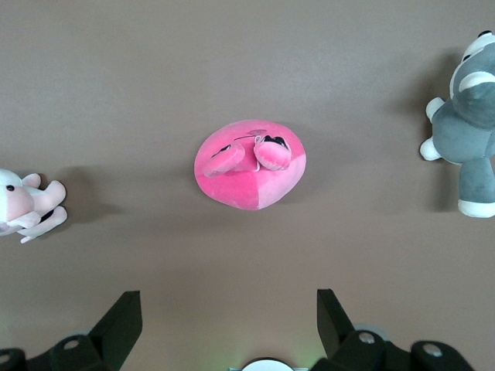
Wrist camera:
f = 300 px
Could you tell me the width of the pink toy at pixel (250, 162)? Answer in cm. 16.3
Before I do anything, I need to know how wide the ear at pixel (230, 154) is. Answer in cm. 2.6
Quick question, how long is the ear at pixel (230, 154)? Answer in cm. 6.1
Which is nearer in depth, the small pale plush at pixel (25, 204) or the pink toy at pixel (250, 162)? pink toy
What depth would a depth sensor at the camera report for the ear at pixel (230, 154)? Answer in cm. 38.0
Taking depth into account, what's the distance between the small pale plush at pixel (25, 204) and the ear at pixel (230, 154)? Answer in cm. 38.9
